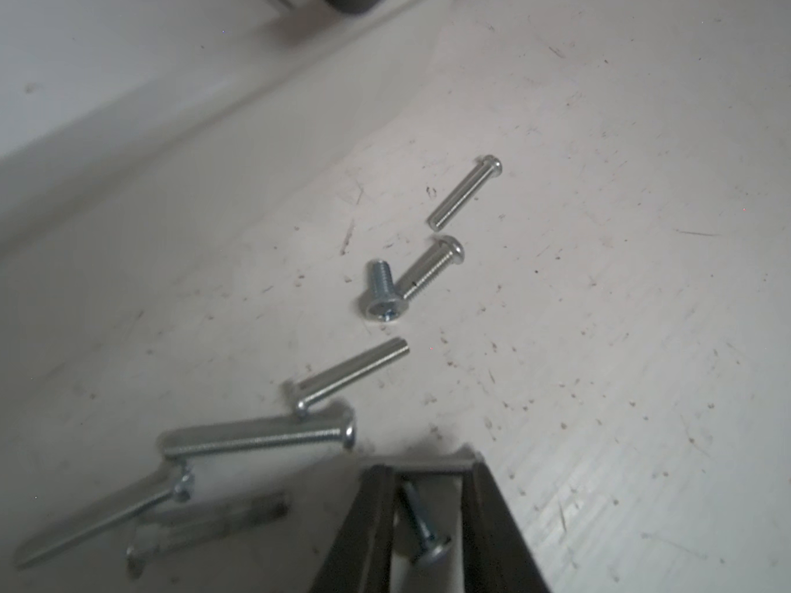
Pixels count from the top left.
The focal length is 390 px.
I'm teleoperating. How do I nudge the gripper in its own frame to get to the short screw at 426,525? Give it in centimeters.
0.1 left, 1.1 down and 0.4 back
